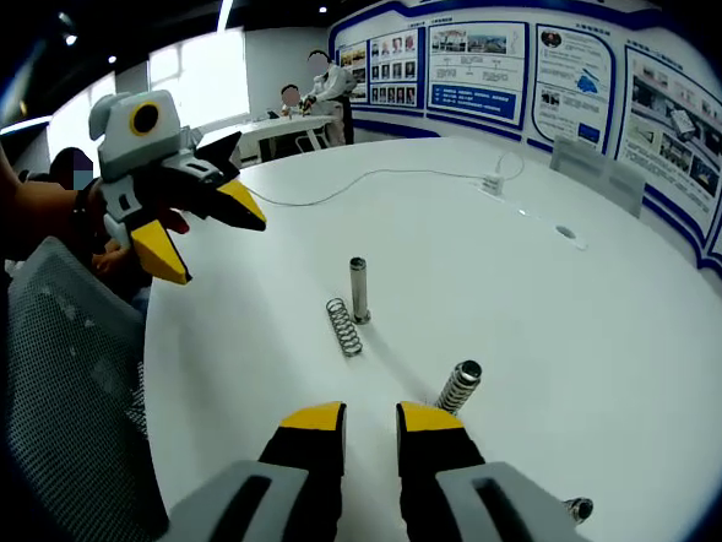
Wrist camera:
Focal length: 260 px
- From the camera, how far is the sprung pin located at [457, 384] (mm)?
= 114
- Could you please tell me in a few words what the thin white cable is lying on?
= On the white table
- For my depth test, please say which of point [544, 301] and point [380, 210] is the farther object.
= point [380, 210]
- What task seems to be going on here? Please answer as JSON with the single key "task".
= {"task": "fitting springs onto metal pins"}
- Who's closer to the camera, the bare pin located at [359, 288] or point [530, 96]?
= bare pin located at [359, 288]
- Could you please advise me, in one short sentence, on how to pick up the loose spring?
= Grip it gently across its sides so the coils don't bend or slip away.
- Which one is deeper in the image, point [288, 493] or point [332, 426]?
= point [332, 426]
